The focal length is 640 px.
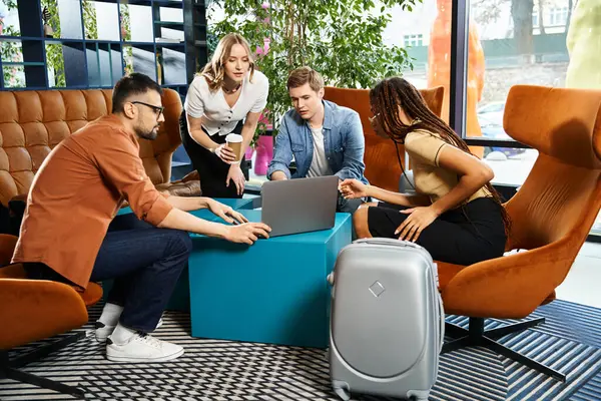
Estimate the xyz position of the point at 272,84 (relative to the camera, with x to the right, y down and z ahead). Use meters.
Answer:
(-0.20, -0.84, 4.64)

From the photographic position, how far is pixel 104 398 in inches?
86.0

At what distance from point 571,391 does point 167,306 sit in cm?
176

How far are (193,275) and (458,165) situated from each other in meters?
1.12

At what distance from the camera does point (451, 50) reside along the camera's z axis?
4391 millimetres

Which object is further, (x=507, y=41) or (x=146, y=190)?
(x=507, y=41)

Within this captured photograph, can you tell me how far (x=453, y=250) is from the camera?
237 cm

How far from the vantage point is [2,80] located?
14.5 feet

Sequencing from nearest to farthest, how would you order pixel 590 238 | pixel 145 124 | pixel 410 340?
pixel 410 340, pixel 145 124, pixel 590 238

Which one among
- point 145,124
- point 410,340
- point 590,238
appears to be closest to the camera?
point 410,340

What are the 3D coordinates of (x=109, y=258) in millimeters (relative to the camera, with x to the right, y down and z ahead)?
(-688, 208, 2309)

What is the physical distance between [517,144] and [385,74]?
3.39ft

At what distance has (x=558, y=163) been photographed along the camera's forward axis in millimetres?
2533

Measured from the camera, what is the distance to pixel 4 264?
2.49 m

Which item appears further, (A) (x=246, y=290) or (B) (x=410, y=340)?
(A) (x=246, y=290)

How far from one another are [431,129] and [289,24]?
103 inches

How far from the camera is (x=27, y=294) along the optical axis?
6.56ft

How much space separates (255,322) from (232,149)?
836 millimetres

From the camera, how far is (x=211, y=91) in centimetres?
337

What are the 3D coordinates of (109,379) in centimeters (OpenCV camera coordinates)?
(-69, 65, 233)

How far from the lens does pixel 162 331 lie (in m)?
2.76

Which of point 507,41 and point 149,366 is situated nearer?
point 149,366

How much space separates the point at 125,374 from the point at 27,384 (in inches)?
13.4
